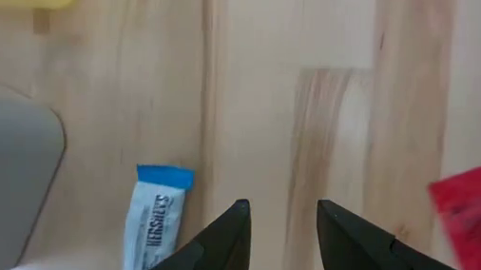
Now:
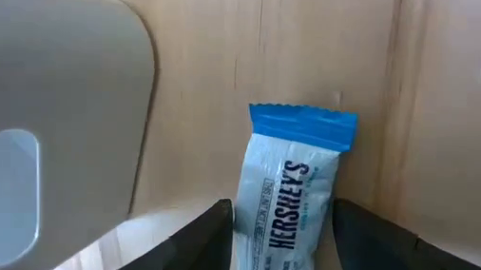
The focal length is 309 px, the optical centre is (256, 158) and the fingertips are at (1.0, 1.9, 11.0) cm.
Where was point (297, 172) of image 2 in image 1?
[162, 201]
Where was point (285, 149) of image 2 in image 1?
[157, 188]
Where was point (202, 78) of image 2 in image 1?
[99, 153]
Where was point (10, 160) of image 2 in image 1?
out of view
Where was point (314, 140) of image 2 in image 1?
[172, 183]
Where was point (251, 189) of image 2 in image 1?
[136, 212]
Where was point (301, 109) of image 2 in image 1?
[166, 167]
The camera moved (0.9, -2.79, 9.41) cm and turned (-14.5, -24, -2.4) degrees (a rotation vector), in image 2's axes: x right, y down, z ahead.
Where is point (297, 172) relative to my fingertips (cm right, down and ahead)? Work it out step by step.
Same point in image 1: (162, 201)
Lens distortion: small
With the camera's turn undone = (162, 201) rotated by (14.5, 24, 2.4) degrees = (295, 120)
Shift in y = 120 − 172 = -52 px
Pixels from centre = 120 − 158 = -38 px
Depth = (focal length × move down − pixels from centre × move ahead) / shift = (309 × (-2.79) − (-38) × 9.41) / (-52) = (-862.11 − (-357.58)) / (-52) = -504.53 / (-52) = 9.7 cm
Right of the camera = (x − centre x) × depth / focal length = (297 − 256) × 9.7 / 309 = 1.3 cm
Down from the camera = (y − centre y) × depth / focal length = (172 − 158) × 9.7 / 309 = 0.4 cm
Offset = (right, down, depth) − fingertips = (1.3, 0.4, 9.7) − (1.0, 1.9, 11.0) = (0.3, -1.5, -1.3) cm
Would the fingertips close on that exact spot? no
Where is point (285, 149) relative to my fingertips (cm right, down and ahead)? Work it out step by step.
Same point in image 1: (157, 188)
Lens distortion: small
With the camera's turn undone = (157, 188) rotated by (14.5, 24, 2.4) degrees = (291, 107)
Shift in y = 107 − 149 = -42 px
Pixels from centre = 107 − 158 = -51 px
Depth = (focal length × move down − pixels from centre × move ahead) / shift = (309 × (-2.79) − (-51) × 9.41) / (-42) = (-862.11 − (-479.91)) / (-42) = -382.2 / (-42) = 9.1 cm
Right of the camera = (x − centre x) × depth / focal length = (285 − 256) × 9.1 / 309 = 0.9 cm
Down from the camera = (y − centre y) × depth / focal length = (149 − 158) × 9.1 / 309 = -0.3 cm
Offset = (right, down, depth) − fingertips = (0.9, -0.3, 9.1) − (1.0, 1.9, 11.0) = (-0.1, -2.2, -1.9) cm
Would the fingertips close on that exact spot? no
